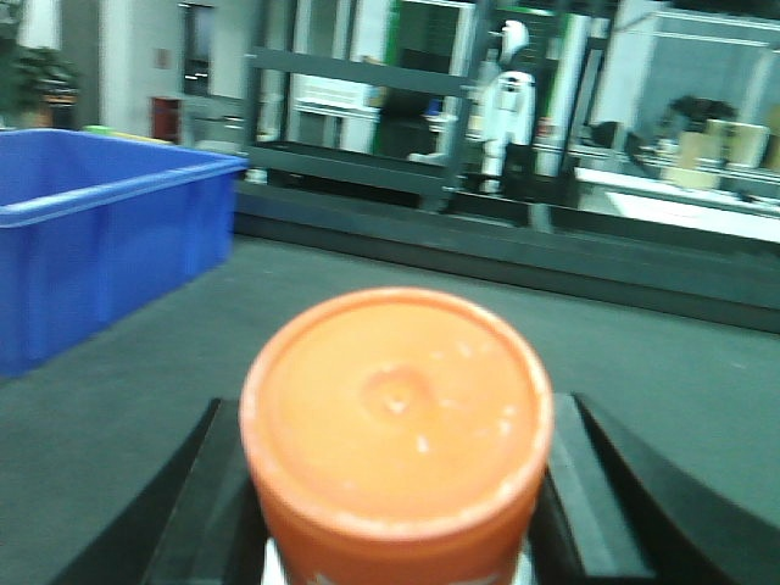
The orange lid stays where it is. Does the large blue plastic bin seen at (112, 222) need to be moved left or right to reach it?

right

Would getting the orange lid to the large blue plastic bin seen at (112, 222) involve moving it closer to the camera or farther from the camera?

farther

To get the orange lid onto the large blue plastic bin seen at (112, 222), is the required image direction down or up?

up

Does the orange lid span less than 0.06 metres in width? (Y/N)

Y

